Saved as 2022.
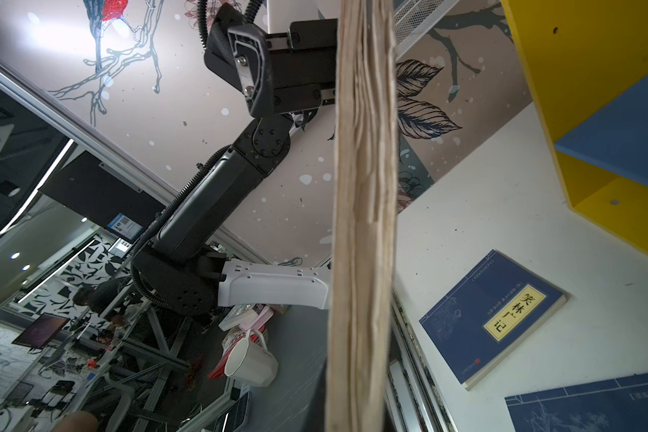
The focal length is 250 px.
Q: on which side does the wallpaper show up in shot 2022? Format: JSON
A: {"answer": "left"}
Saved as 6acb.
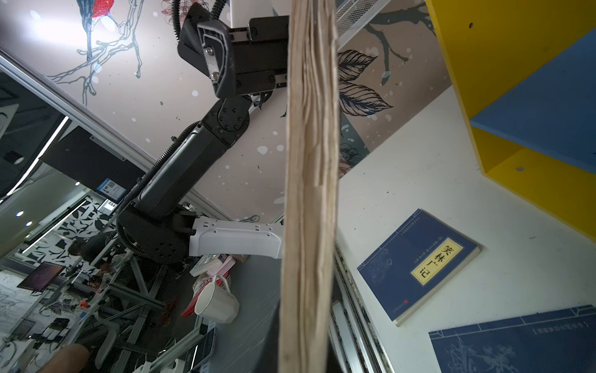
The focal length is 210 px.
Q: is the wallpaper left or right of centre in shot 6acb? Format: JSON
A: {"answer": "left"}
